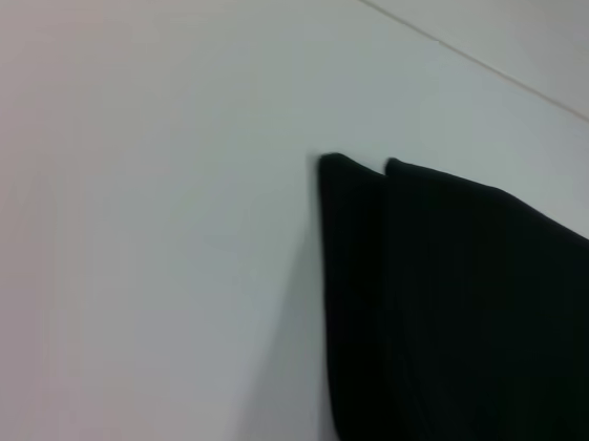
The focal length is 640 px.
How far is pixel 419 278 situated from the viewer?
30.5cm

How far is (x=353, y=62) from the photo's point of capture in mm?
376

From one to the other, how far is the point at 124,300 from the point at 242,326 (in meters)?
0.046

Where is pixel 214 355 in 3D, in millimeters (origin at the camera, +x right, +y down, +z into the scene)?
(-29, 49, 234)

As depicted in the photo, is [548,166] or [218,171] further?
[548,166]

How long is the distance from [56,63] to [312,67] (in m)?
0.141

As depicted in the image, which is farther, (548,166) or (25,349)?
(548,166)

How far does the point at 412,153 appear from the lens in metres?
0.359

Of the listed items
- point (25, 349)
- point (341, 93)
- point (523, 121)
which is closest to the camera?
point (25, 349)

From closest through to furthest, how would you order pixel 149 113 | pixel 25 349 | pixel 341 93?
pixel 25 349
pixel 149 113
pixel 341 93

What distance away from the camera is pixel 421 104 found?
15.33 inches

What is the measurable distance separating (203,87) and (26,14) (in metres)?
0.079

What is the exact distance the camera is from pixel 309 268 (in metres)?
0.278

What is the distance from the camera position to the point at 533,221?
0.376 metres

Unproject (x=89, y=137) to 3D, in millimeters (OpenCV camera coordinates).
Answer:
(-81, -33, 255)

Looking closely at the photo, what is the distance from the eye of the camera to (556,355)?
0.328 metres

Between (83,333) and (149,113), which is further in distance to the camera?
(149,113)

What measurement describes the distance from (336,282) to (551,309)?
135 mm

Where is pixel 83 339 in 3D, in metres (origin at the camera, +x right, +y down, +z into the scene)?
(-0.070, 0.039, 0.212)

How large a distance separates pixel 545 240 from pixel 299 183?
16.1cm

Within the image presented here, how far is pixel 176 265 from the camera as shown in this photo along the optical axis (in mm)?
245

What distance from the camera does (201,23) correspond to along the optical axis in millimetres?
325

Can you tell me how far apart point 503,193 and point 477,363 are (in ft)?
0.391
